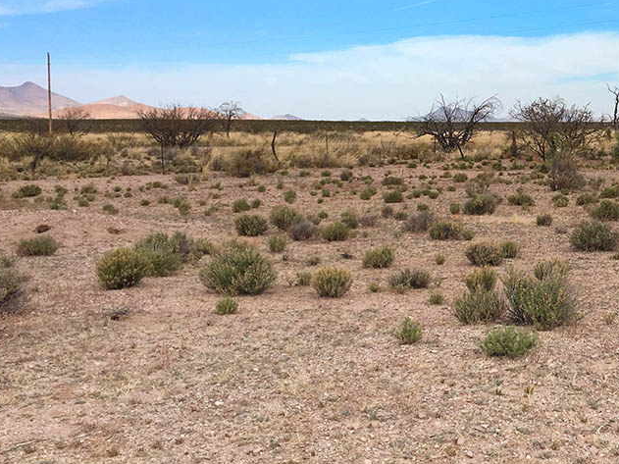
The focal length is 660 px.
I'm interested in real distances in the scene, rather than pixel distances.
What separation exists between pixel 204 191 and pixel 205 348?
62.4ft

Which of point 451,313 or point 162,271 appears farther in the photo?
point 162,271

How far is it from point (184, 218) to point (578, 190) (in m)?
14.2

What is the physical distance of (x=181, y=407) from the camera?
630 centimetres

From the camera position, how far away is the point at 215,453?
5.33 metres

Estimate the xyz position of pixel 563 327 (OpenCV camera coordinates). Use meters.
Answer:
(3.15, 1.18, 8.16)

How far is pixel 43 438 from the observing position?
5705mm

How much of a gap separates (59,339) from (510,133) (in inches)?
1924

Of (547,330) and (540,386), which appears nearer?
(540,386)

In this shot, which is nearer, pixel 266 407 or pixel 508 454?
pixel 508 454

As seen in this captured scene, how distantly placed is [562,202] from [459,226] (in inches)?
246

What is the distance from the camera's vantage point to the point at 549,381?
21.1 feet

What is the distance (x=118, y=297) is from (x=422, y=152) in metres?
32.6

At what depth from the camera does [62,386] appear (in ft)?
22.7

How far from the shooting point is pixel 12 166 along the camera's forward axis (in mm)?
35094

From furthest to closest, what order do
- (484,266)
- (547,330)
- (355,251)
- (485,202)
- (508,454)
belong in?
(485,202), (355,251), (484,266), (547,330), (508,454)

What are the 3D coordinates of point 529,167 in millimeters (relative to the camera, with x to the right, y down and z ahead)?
(11472, -3380, 34362)

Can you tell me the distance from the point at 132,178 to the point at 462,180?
49.4 feet

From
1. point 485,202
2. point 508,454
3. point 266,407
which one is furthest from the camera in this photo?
point 485,202

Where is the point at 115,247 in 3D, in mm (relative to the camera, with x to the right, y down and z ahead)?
(-4394, 355, 14980)

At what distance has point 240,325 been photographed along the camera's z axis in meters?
8.98

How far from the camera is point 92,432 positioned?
19.0 ft

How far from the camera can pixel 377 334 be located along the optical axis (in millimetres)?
8397
